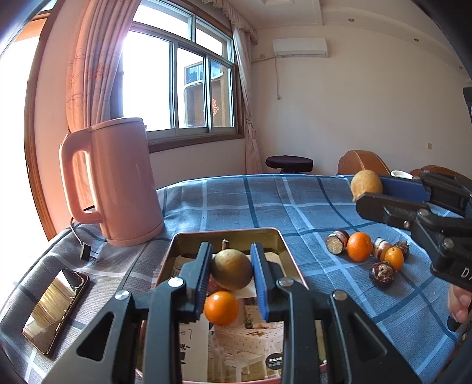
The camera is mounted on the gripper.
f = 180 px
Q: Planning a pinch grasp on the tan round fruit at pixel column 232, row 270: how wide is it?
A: 0.9 in.
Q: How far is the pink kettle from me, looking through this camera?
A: 11.3 in.
